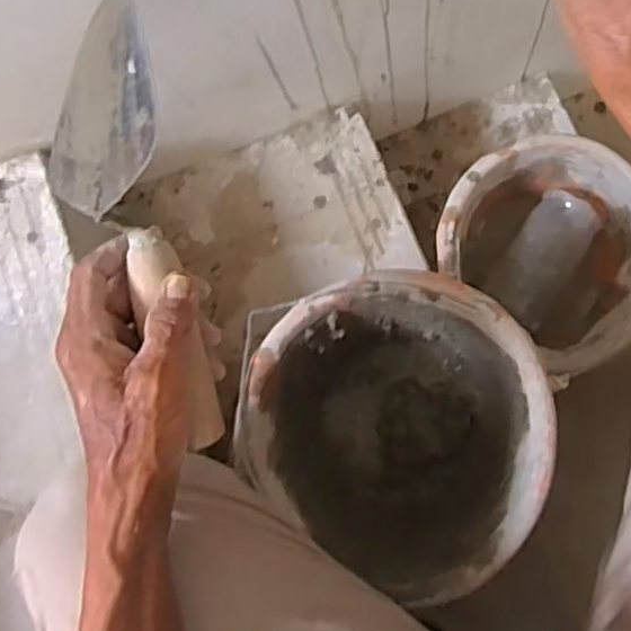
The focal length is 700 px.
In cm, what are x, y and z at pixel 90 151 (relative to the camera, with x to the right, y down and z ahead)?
(-12.6, -9.6, 41.0)

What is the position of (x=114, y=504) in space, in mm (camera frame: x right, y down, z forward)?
(-99, 92, 391)

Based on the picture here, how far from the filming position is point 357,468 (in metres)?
0.703

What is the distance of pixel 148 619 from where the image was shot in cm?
40.0

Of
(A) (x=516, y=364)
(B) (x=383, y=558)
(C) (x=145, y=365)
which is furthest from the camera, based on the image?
(B) (x=383, y=558)

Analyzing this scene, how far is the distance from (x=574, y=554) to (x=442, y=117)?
0.556 m

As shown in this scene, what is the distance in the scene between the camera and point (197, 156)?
744 mm

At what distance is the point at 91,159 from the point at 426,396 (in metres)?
0.396

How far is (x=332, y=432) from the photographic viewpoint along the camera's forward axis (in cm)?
70.9

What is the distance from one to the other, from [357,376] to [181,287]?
31.7cm

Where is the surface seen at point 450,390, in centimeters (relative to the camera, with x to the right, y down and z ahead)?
(13.4, 7.1, 68.8)

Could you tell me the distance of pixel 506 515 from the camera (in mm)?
563

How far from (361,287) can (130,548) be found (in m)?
0.276

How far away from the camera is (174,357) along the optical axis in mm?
395

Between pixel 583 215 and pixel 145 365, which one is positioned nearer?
pixel 145 365

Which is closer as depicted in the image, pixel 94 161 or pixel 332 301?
pixel 94 161

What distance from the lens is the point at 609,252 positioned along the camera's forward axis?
0.789 meters

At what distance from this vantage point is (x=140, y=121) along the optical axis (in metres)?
0.387

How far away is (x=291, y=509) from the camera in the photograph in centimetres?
58.6

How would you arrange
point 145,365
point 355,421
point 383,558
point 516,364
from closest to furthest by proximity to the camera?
point 145,365, point 516,364, point 383,558, point 355,421

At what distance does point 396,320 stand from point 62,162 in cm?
33.1

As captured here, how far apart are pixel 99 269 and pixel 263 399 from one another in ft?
0.725
